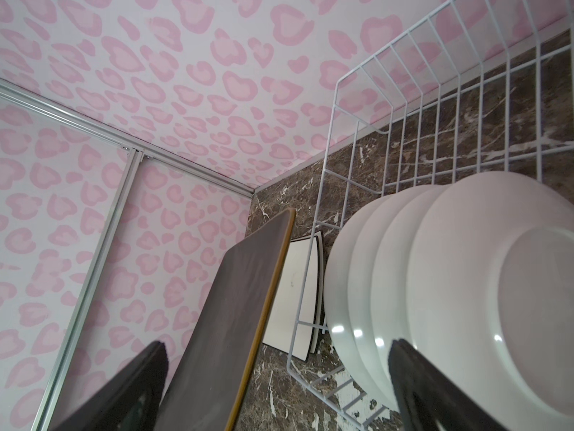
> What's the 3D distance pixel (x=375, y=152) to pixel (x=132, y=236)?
68.9 centimeters
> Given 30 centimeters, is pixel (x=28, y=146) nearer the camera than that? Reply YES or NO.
NO
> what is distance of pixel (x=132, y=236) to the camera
69.3 centimeters
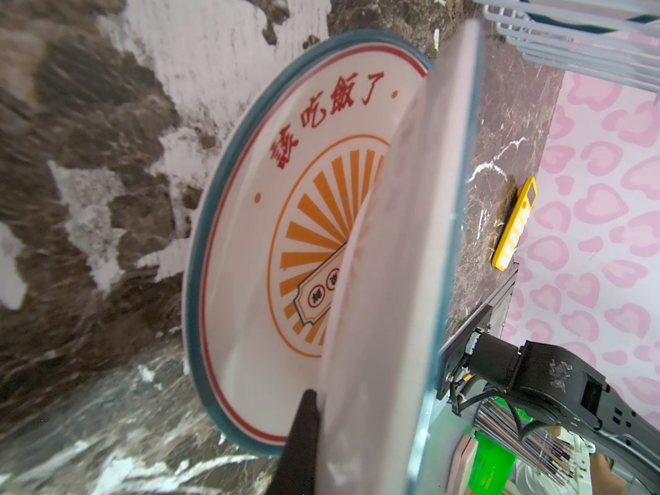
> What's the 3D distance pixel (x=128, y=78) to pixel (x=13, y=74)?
2.3 centimeters
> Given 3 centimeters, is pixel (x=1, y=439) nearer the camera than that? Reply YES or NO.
NO
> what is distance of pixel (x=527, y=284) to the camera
65.9 centimeters
